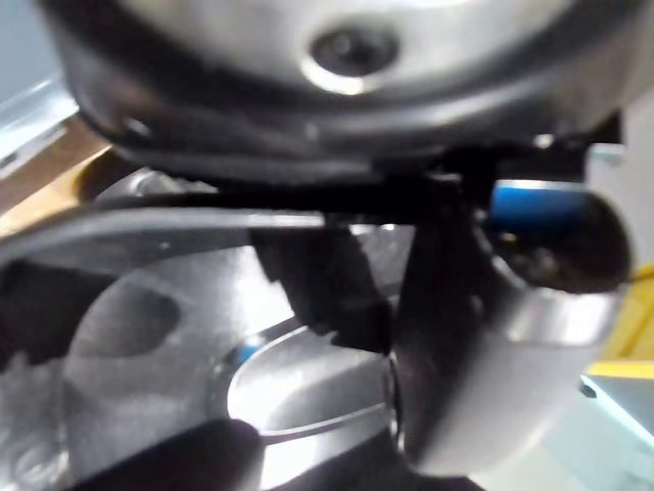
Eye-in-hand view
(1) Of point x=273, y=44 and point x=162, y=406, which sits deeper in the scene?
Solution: point x=162, y=406
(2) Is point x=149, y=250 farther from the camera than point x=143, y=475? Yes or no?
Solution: yes
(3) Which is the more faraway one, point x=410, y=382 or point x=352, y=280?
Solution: I'd go with point x=352, y=280.
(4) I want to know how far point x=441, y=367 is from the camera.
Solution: About 6 centimeters from the camera.
